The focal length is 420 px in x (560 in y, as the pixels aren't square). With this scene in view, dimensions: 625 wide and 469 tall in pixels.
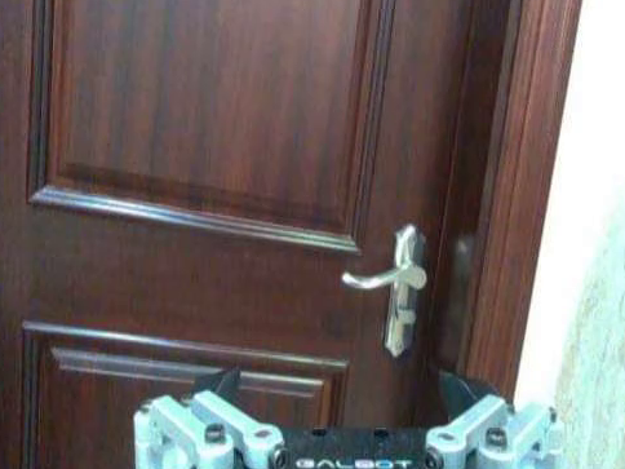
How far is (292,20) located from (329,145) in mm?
132

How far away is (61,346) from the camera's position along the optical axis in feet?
1.85

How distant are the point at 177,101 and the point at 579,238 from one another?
53.6 centimetres

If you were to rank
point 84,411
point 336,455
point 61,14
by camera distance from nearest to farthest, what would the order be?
point 336,455
point 61,14
point 84,411

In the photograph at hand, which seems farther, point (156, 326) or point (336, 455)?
point (156, 326)

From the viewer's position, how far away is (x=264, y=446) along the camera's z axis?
0.13 m

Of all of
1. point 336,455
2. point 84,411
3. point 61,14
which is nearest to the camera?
point 336,455

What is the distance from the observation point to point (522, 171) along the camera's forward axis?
1.615ft

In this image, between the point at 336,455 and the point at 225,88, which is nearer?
the point at 336,455

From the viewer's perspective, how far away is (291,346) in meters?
0.60

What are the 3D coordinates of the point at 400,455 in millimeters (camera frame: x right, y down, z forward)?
(28, 52, 129)

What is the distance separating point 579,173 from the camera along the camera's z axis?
52.0 cm

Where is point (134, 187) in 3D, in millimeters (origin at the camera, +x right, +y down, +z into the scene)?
(-233, -46, 556)

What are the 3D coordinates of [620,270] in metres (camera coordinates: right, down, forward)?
(0.407, 0.036, 0.542)

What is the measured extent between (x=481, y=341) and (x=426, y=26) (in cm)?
32.3

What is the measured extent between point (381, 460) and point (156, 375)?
52.3 cm

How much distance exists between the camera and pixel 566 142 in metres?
0.51

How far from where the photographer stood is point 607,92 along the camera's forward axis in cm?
51.3

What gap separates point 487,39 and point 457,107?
0.08 m

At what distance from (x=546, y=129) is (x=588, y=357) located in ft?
0.80

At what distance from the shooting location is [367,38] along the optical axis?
1.864 ft

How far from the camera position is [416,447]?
131 mm

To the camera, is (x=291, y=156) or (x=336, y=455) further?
(x=291, y=156)
